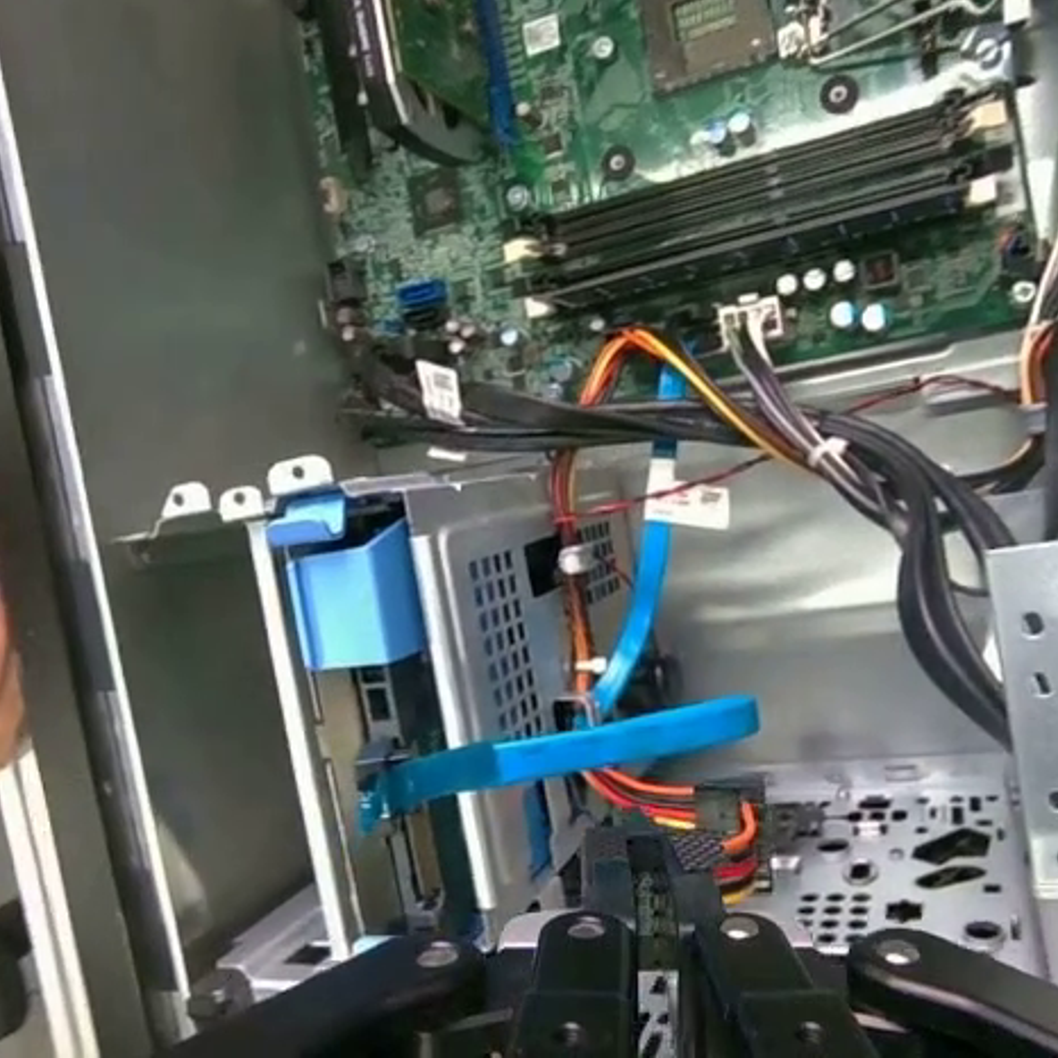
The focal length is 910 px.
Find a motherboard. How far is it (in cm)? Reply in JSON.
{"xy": [573, 155], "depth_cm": 31.6}
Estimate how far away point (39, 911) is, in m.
0.491
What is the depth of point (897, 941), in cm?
11.0
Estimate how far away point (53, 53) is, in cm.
22.8
